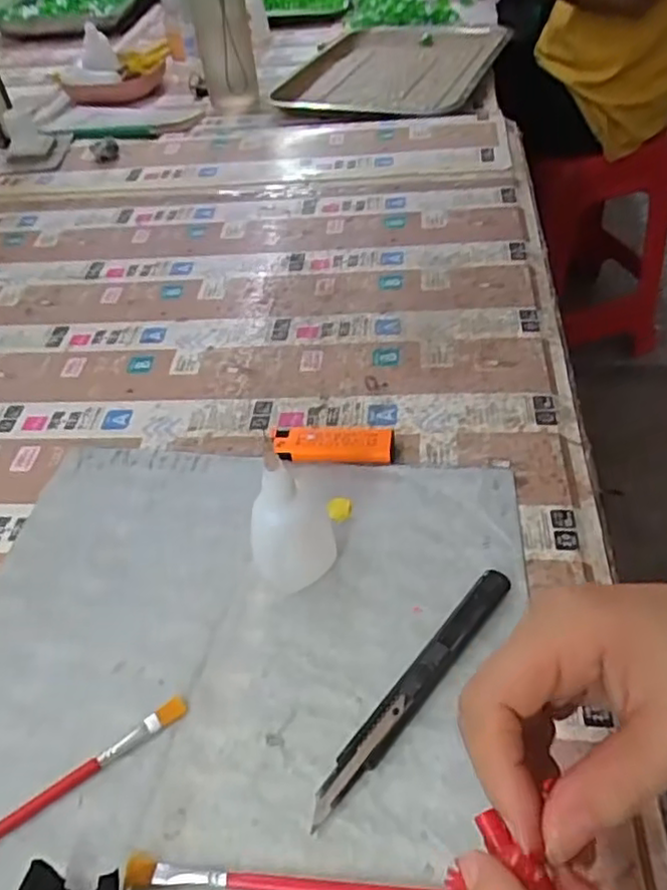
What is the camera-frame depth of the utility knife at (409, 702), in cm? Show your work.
Opposite edges: (508, 577), (311, 824)
Real span across the view ~ 14.9 cm
Span in pixels = sqrt((508 - 311)**2 + (824 - 577)**2) = 316 px
Focal length ~ 670 px
Distance from the camera = focal length * real span / span in pixels = 670 * 14.9 / 316 = 31.6 cm
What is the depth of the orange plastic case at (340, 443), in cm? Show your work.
Opposite edges: (272, 443), (394, 447)
Real span across the view ~ 7.8 cm
Span in pixels = sqrt((394 - 272)**2 + (447 - 443)**2) = 122 px
Distance from the camera = focal length * real span / span in pixels = 670 * 7.8 / 122 = 42.8 cm
